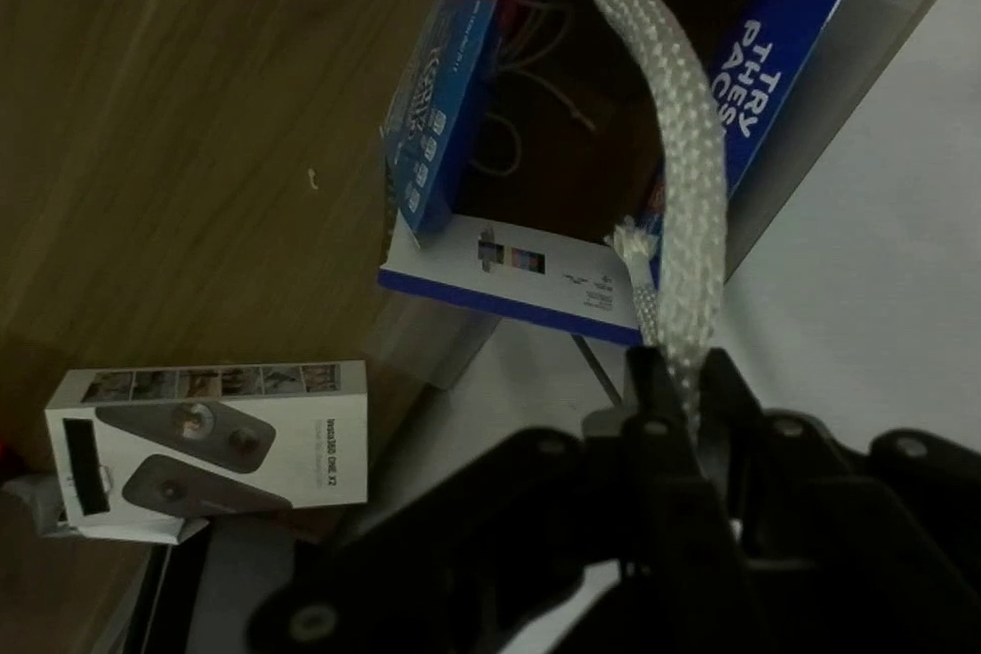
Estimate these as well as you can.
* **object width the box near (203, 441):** 12 cm.
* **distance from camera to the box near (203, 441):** 58 cm.
